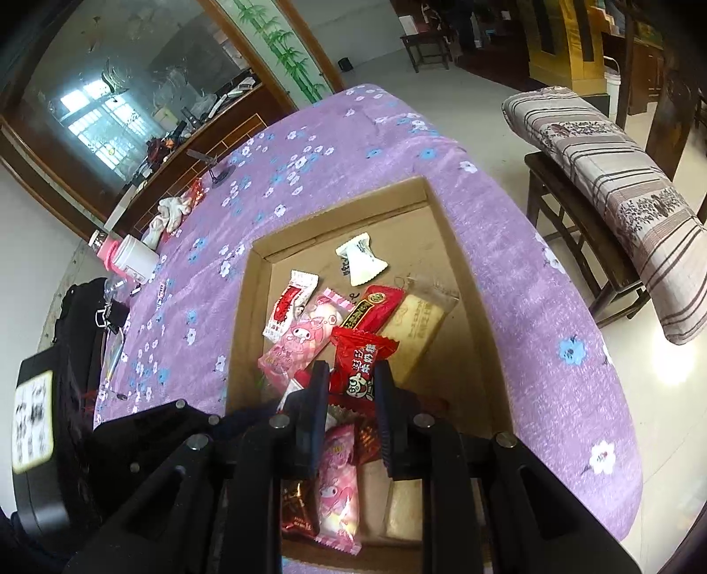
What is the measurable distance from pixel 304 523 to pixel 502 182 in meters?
1.389

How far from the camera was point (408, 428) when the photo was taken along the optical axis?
0.253ft

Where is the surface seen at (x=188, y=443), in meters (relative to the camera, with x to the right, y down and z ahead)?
(-0.050, 0.045, 0.064)

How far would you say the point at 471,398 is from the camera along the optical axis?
16.2 cm

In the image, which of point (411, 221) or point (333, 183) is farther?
point (333, 183)

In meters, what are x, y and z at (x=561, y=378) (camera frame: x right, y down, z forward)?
(0.138, 0.053, 0.133)

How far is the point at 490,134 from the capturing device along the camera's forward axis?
1.260 m

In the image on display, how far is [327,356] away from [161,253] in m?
0.586

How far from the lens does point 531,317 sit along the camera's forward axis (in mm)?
162

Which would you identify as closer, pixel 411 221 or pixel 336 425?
pixel 336 425

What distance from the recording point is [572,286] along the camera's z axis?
0.525ft

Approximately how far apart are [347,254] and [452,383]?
139 mm

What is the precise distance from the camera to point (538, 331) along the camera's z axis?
6.10 inches

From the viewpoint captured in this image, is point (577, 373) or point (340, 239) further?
point (340, 239)

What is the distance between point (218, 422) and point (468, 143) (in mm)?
1690

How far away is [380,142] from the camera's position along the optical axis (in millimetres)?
351

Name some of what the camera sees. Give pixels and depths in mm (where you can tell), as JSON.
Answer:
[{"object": "binder clip", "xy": [111, 318]}, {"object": "red candy packet", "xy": [360, 360], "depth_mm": 122}, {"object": "black case", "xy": [44, 398]}, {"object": "white bottle", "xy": [133, 258], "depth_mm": 473}, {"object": "crumpled cloth", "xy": [166, 219], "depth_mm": 600}, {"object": "shallow cardboard box", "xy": [460, 247], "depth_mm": 180}]

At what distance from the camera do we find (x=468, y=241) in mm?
214
